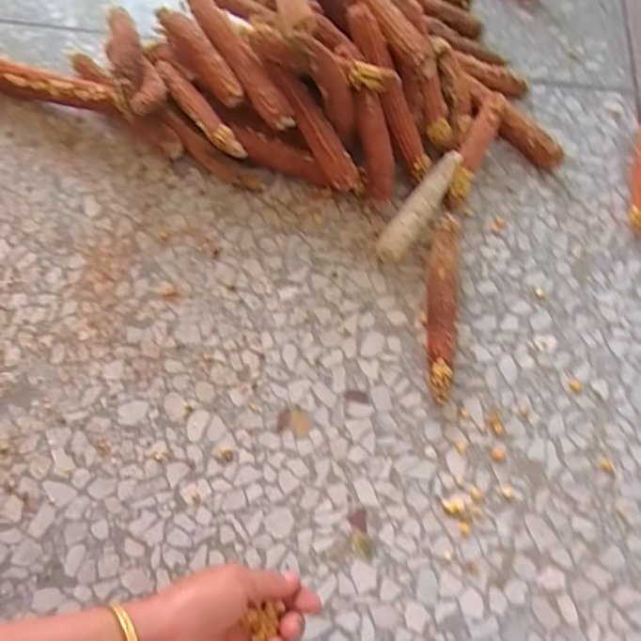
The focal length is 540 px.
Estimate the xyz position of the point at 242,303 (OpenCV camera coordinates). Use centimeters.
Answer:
(-8.0, -1.8, 54.9)

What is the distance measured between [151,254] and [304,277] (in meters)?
0.167

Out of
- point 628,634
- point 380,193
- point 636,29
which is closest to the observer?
point 628,634

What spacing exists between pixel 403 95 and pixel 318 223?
165mm

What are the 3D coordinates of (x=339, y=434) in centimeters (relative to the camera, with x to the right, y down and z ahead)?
(1.8, 10.6, 49.6)

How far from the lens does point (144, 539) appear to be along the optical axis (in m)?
0.456

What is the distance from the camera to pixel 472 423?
1.644 ft

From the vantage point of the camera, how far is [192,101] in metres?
0.591

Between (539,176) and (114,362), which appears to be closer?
(114,362)

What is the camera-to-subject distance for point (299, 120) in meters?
0.567

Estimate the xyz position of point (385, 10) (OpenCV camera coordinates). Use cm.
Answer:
(7.3, -34.7, 60.0)

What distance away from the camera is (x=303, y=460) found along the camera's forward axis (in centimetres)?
48.4

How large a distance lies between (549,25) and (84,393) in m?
0.756

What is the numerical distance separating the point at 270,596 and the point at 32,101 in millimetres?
626

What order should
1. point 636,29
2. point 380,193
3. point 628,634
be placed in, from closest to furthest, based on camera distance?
point 628,634
point 380,193
point 636,29

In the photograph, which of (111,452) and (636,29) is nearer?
(111,452)

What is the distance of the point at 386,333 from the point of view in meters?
0.539

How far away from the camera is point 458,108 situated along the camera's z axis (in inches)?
25.02

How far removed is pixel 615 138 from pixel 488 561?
0.525 metres

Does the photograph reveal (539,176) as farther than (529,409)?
Yes

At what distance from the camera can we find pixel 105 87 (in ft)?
2.006

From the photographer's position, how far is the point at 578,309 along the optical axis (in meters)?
0.556

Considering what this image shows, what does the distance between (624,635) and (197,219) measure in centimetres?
55.4
